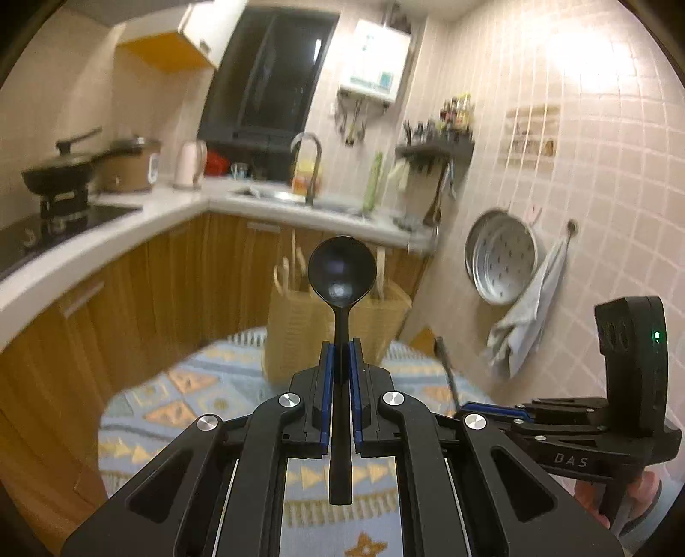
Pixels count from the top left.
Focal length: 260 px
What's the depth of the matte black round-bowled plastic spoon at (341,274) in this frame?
Maybe 14.8 centimeters.
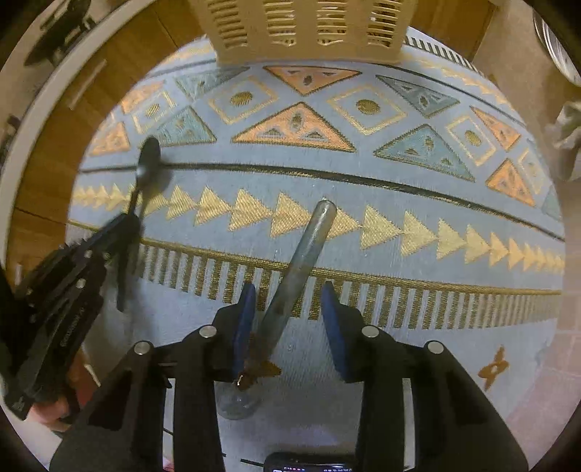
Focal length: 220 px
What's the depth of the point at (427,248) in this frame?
Maybe 12.6 centimeters.
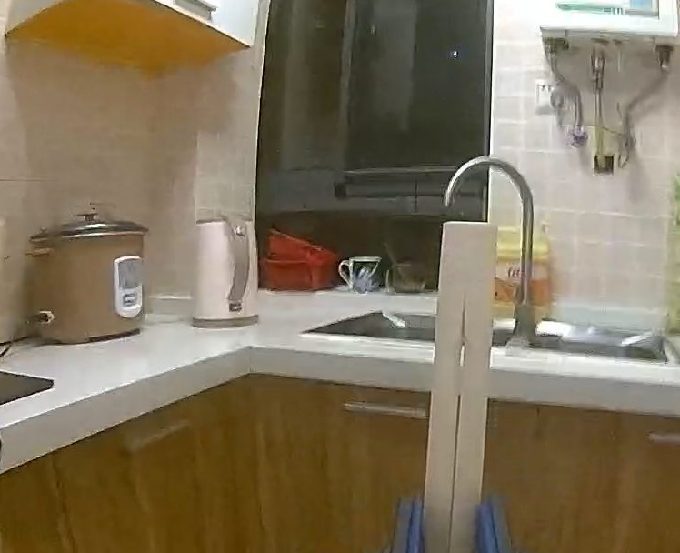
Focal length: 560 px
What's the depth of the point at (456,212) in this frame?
Maybe 145.5 centimeters.
